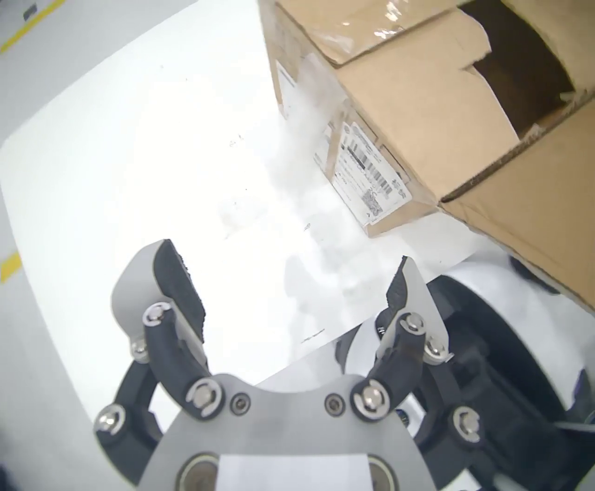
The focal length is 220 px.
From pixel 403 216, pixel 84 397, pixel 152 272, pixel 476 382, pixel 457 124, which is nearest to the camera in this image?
pixel 152 272

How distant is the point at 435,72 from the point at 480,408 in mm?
789

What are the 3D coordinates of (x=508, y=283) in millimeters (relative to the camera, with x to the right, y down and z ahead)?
(582, 94, 554)

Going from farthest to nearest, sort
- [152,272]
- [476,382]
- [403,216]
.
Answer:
[476,382] → [403,216] → [152,272]

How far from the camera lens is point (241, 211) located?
31.9 cm

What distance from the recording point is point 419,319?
0.084 m

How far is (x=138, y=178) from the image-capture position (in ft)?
1.088

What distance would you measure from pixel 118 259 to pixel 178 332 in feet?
1.078

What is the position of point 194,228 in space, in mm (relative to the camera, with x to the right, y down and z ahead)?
(-139, -29, 321)

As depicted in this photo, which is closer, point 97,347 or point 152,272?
point 152,272

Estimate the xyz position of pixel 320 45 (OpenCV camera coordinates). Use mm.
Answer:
(23, -147, 153)

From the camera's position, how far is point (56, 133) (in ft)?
1.142

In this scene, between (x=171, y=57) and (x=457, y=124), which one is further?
(x=171, y=57)

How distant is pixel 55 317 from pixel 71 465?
0.854 feet

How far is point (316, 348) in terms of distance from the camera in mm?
299

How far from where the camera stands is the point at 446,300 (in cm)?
65.9

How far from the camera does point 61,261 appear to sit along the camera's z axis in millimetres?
328

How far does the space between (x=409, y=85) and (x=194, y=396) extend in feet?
0.678

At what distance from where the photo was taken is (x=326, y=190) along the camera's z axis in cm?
31.3

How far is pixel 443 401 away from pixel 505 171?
149mm

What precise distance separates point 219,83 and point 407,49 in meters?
0.293

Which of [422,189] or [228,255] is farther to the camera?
[228,255]

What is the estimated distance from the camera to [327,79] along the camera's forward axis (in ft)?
0.541
